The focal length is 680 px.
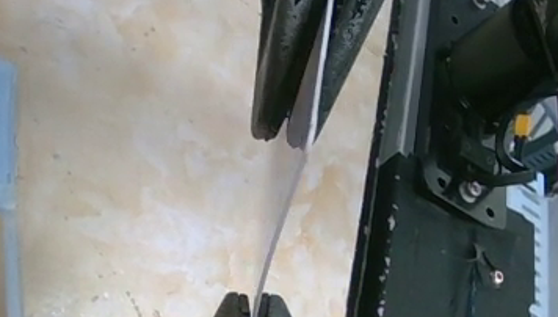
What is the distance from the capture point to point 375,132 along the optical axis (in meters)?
0.404

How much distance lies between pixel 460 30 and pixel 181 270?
28.9 cm

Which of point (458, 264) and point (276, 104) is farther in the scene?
point (458, 264)

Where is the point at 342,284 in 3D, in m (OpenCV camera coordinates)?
(0.032, 0.064, 0.339)

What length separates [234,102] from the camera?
349mm

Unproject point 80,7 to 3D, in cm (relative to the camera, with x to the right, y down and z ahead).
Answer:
(-9.3, -7.0, 32.0)

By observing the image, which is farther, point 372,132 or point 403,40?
point 403,40

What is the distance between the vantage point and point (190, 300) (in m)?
0.285

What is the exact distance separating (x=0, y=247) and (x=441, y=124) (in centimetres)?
28.0

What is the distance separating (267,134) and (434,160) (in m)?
0.294

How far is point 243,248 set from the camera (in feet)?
1.029

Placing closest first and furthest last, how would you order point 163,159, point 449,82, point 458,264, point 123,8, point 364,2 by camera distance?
point 364,2
point 163,159
point 123,8
point 458,264
point 449,82

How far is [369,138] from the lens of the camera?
399 mm

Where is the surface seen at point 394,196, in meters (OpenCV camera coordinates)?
(0.065, 0.022, 0.386)

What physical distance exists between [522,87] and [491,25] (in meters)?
0.042

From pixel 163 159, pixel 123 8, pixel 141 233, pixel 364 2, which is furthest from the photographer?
pixel 123 8

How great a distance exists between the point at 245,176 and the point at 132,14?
3.79 inches

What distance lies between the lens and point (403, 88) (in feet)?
1.414

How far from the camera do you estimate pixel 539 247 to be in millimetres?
439

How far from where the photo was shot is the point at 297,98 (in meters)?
0.127

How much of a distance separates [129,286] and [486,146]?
0.836ft

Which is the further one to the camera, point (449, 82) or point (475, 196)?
point (449, 82)

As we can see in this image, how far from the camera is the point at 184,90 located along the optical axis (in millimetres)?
334
